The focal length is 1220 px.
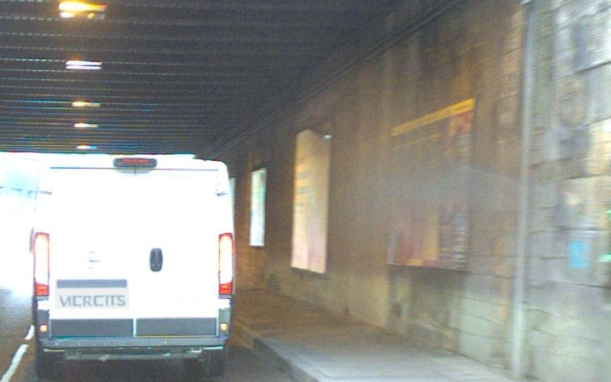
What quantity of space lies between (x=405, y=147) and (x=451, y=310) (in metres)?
2.99

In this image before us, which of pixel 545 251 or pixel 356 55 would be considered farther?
pixel 356 55

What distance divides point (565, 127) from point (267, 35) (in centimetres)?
1062

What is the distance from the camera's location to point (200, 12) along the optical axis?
1771 cm

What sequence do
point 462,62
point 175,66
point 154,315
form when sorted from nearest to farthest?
point 154,315 → point 462,62 → point 175,66

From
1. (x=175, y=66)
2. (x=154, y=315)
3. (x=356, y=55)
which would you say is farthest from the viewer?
(x=175, y=66)

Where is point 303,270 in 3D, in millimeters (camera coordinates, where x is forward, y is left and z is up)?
(23528, 41, -1463)

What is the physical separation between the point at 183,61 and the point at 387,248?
8009 millimetres

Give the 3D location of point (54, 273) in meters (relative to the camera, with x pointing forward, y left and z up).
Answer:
(11.74, 2.41, -0.76)

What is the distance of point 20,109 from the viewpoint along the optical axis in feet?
105

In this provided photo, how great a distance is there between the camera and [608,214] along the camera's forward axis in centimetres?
987

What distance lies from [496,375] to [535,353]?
97 centimetres

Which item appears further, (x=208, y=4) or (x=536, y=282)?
(x=208, y=4)

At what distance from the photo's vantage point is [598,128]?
10.2 meters

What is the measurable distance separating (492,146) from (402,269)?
11.7ft

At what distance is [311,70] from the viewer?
24.1 m

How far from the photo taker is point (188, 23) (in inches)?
758

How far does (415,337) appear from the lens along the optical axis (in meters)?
15.5

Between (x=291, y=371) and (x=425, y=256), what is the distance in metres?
2.58

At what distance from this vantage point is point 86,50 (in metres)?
21.9

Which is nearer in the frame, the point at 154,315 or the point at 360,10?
the point at 154,315

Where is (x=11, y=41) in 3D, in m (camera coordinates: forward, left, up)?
(21.57, 5.15, 2.49)

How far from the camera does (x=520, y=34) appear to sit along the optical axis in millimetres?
12095
